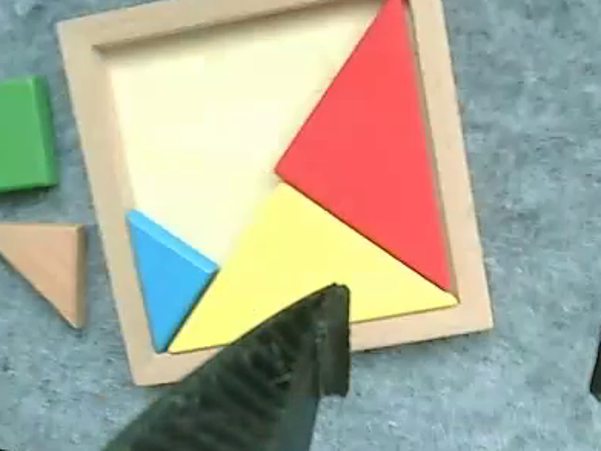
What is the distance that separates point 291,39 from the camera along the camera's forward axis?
22.2 cm

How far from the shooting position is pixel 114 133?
0.235 meters

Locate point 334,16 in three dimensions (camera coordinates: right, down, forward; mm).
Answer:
(10, -66, 217)

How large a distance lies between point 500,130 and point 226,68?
91mm

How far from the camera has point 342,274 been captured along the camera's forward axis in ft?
0.739

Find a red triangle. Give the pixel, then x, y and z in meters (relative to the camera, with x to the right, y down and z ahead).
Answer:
(369,151), at (0.022, -0.023, 0.216)

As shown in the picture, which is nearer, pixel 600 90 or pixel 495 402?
pixel 600 90

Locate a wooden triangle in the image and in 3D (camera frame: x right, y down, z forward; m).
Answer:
(46, 260), at (-0.082, 0.011, 0.243)

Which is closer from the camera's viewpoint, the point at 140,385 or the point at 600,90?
the point at 600,90

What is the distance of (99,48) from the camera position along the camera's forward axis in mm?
230

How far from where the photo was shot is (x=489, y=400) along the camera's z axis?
23.2cm

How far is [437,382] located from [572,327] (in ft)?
0.161

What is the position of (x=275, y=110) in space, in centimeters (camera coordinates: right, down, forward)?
(-0.8, -3.8, 22.7)

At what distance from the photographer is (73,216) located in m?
0.249

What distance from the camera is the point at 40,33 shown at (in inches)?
9.44

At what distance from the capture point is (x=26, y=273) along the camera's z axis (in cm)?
24.5

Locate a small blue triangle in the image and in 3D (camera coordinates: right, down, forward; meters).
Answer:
(165,268), at (-0.043, 0.014, 0.236)

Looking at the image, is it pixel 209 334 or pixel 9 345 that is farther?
pixel 9 345

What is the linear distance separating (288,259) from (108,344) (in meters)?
0.074

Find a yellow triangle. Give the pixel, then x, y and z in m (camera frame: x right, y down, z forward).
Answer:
(302, 268), at (0.001, 0.014, 0.227)

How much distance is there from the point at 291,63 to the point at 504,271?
98mm
